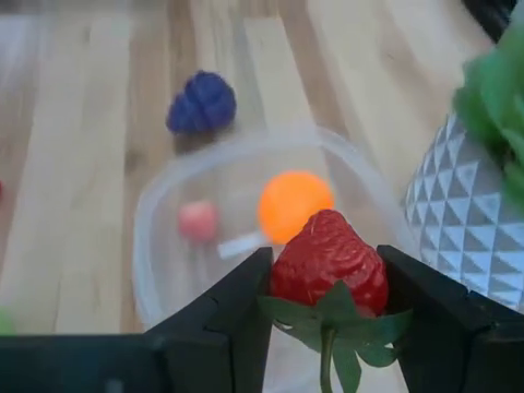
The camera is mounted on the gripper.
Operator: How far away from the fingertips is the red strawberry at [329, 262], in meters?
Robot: 0.024 m
